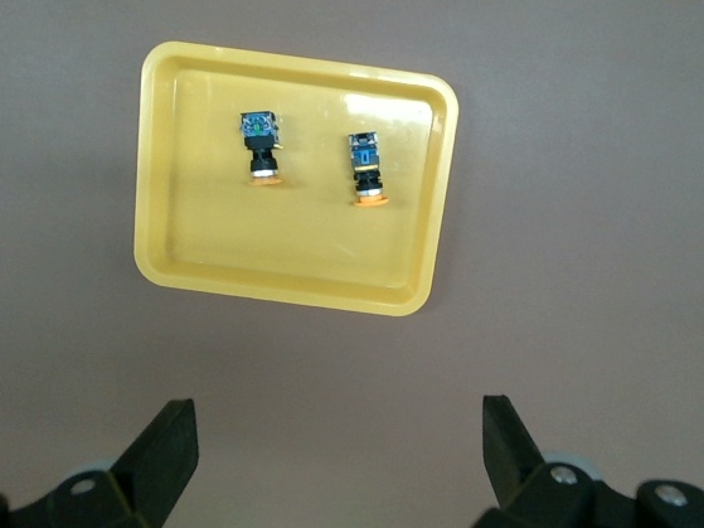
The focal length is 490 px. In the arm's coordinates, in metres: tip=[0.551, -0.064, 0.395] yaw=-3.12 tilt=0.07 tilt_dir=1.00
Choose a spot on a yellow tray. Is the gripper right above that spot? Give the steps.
Yellow tray: pixel (291, 241)
Where the gripper would land: (372, 219)
Offset right in the picture ≈ -0.094 m
Offset up in the picture ≈ -0.024 m
Picture right, in the arm's axes = (cos(yaw), sin(yaw)) = (cos(-3.12), sin(-3.12)) = (-1.000, -0.022)
Picture up, in the arm's axes = (-sin(yaw), cos(yaw)) = (0.022, -1.000)
Move = offset right · picture right + offset up · picture up = -0.094 · (-1.000, -0.022) + (-0.024) · (0.022, -1.000) = (0.093, 0.026) m
New position = tip + move = (0.551, -0.064) + (0.093, 0.026) = (0.644, -0.038) m
Length of the move = √(0.093² + 0.026²) = 0.097 m
Lined up (within 0.02 m)? 0.097 ≥ 0.02, so no
